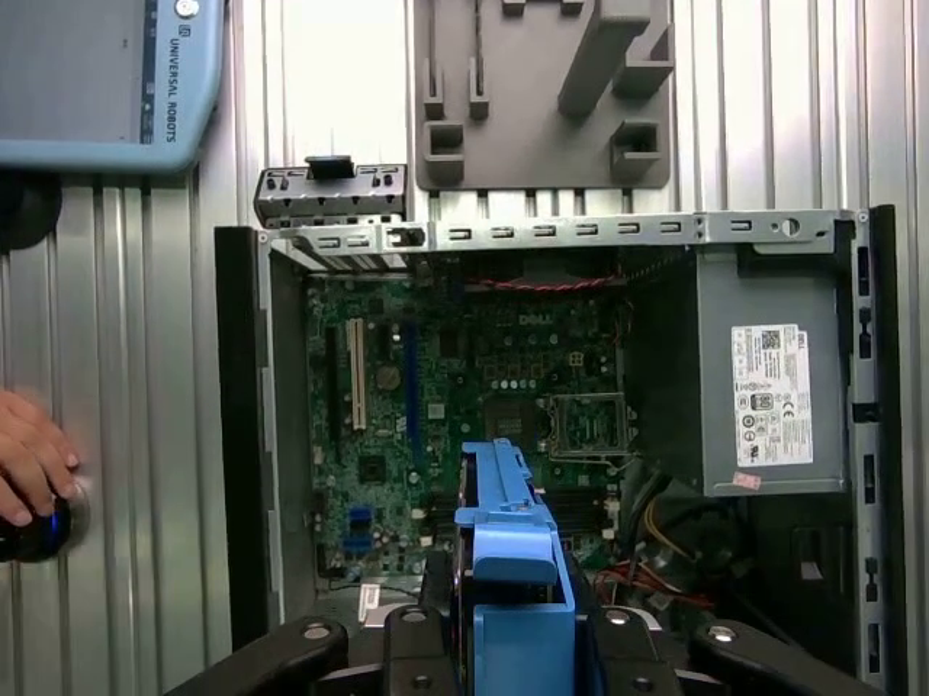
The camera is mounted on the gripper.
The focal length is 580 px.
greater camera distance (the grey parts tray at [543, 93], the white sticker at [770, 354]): the grey parts tray
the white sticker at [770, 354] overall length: 0.077 m
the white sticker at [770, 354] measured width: 0.041 m
